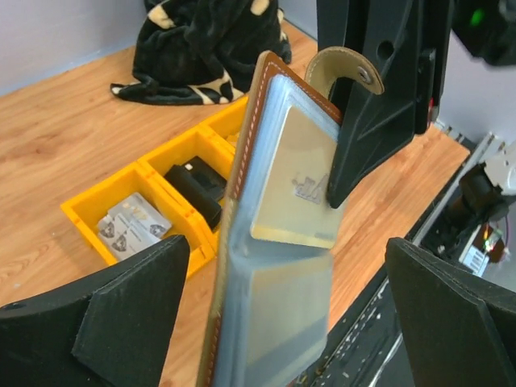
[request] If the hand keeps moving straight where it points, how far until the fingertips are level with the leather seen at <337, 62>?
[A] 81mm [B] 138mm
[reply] [A]
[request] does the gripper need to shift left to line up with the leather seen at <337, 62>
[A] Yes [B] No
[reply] [B]
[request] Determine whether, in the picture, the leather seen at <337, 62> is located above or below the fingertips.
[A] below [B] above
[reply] [B]
